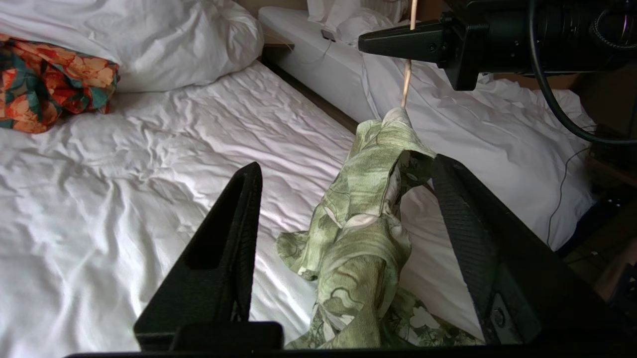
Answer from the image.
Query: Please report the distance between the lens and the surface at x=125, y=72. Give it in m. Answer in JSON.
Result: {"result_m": 0.779}
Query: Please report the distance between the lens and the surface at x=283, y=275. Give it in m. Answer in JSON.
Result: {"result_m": 0.539}
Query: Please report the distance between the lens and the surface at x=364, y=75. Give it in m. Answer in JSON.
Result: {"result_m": 1.568}
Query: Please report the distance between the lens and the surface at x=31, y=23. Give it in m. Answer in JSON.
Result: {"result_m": 0.692}
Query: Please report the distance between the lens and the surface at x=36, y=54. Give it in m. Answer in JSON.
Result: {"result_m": 0.642}
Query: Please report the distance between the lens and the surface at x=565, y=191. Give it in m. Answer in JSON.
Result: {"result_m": 1.150}
